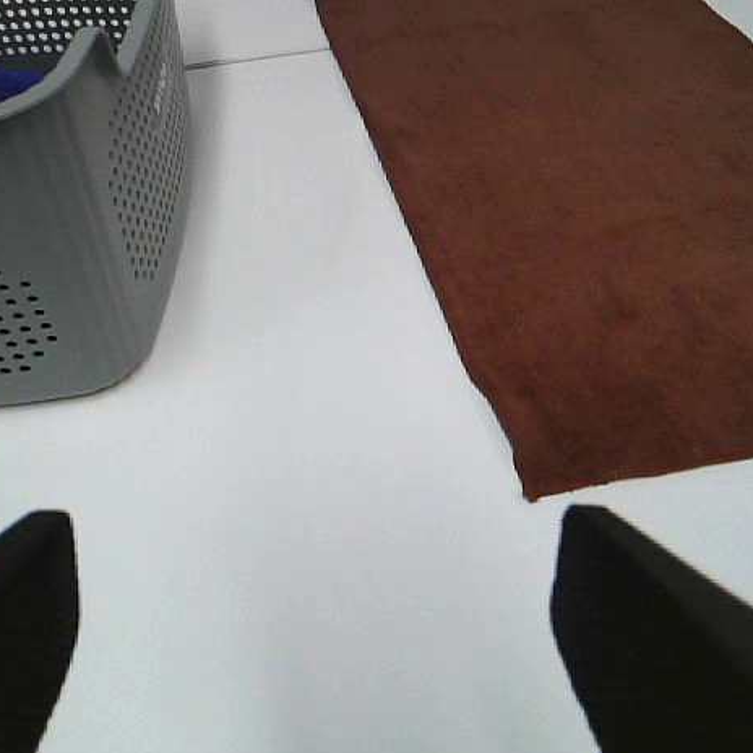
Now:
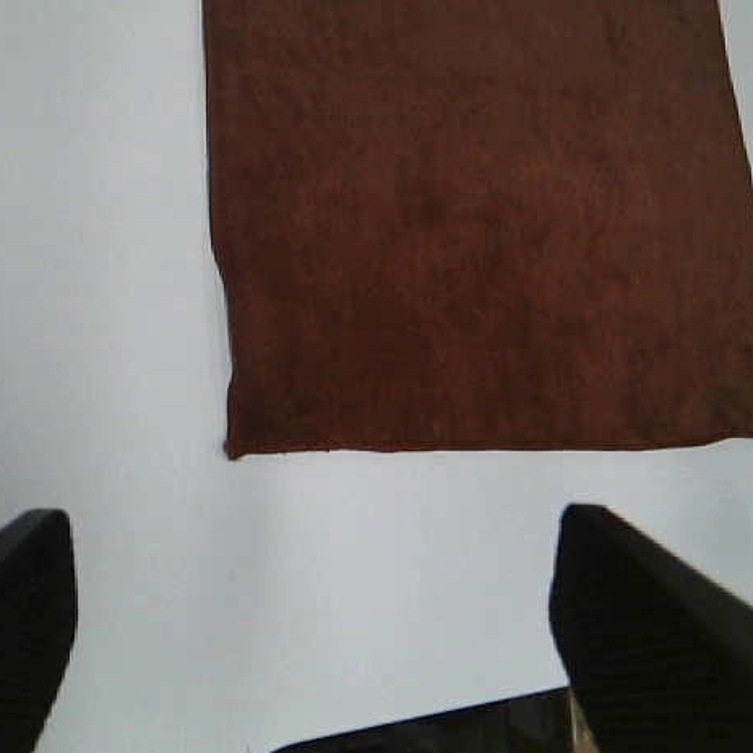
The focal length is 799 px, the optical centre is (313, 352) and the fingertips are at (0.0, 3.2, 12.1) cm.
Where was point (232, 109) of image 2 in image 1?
[457, 302]
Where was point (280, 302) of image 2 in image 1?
[531, 397]
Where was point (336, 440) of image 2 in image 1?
[610, 474]
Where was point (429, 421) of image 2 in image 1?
[687, 447]
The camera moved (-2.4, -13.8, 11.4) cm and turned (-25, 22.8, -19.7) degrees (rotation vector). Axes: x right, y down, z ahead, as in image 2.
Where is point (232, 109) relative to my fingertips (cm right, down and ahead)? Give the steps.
In image 1: (457, 302)
Lens distortion: small
Without the rotation = (457, 302) rotated by (25, -22.8, 19.7) degrees = (211, -79)
Parallax in y = -79 − 109 = -188 px
Pixels from centre = -79 − 352 = -431 px
Depth = (focal length × move down − pixels from centre × move ahead) / parallax = (799 × (-13.8) − (-431) × 11.4) / (-188) = (-11026.2 − (-4913.4)) / (-188) = -6112.8 / (-188) = 32.5 cm
Right of the camera = (x − centre x) × depth / focal length = (232 − 313) × 32.5 / 799 = -3.3 cm
Down from the camera = (y − centre y) × depth / focal length = (109 − 352) × 32.5 / 799 = -9.9 cm
From the fingertips = (right, down, depth) − fingertips = (-3.3, -9.9, 32.5) − (0.0, 3.2, 12.1) = (-3.3, -13.1, 20.4) cm
Is that point where the fingertips would close? no
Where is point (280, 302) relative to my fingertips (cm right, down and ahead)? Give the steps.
In image 1: (531, 397)
Lens distortion: small
Without the rotation = (531, 397) rotated by (25, -22.8, 19.7) degrees = (246, 58)
Parallax in y = 58 − 302 = -244 px
Pixels from centre = 58 − 352 = -294 px
Depth = (focal length × move down − pixels from centre × move ahead) / parallax = (799 × (-13.8) − (-294) × 11.4) / (-244) = (-11026.2 − (-3351.6)) / (-244) = -7674.6 / (-244) = 31.5 cm
Right of the camera = (x − centre x) × depth / focal length = (280 − 313) × 31.5 / 799 = -1.3 cm
Down from the camera = (y − centre y) × depth / focal length = (302 − 352) × 31.5 / 799 = -2.0 cm
From the fingertips = (right, down, depth) − fingertips = (-1.3, -2.0, 31.5) − (0.0, 3.2, 12.1) = (-1.3, -5.2, 19.4) cm
Is that point where the fingertips would close? no
